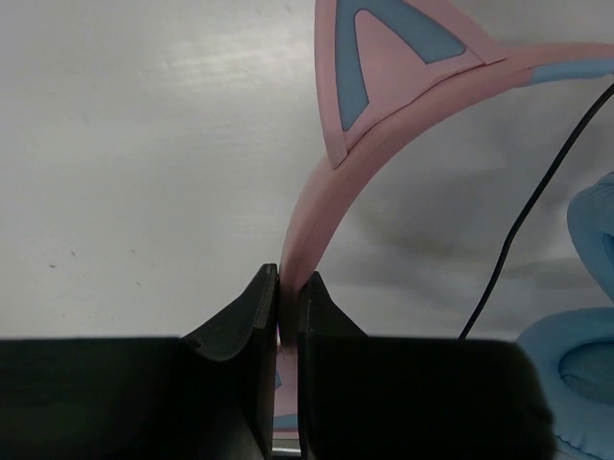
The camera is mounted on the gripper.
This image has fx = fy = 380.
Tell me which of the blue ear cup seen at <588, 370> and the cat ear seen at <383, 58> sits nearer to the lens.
The cat ear is nearer.
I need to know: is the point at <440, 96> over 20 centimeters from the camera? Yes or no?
No.
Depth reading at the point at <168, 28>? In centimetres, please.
Looks like 20.2 centimeters.
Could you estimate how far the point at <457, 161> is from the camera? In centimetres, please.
Estimated at 21.5 centimeters.
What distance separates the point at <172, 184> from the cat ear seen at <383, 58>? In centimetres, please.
Roughly 18.5 centimeters in a straight line.
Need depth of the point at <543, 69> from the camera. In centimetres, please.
About 10.0 centimeters.
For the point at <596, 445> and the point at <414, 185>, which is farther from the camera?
The point at <414, 185>, by depth.
